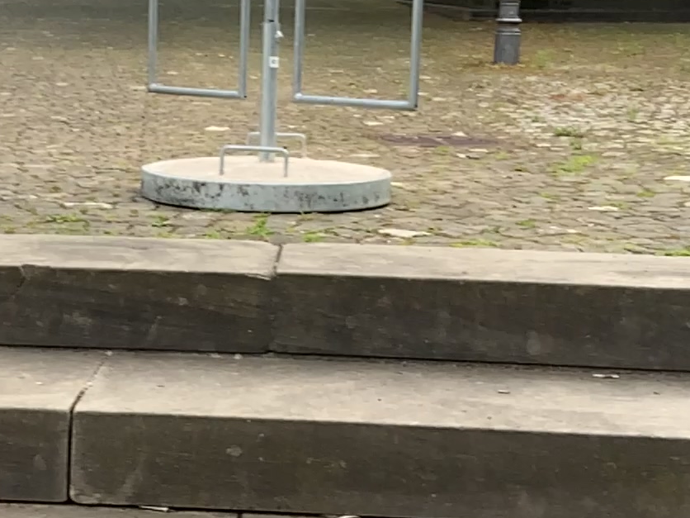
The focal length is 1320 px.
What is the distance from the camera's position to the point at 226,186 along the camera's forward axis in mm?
2947

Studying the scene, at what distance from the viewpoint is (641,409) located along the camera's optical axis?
202cm

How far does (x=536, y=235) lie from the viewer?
2.71 meters

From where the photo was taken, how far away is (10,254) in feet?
7.74

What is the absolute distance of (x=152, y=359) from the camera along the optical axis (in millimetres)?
2109

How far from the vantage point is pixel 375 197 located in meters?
2.92

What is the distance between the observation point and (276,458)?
1946mm

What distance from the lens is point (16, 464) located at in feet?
6.33

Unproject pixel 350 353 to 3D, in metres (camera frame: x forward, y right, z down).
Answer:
(2.15, 0.01, 0.15)

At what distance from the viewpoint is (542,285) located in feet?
7.81
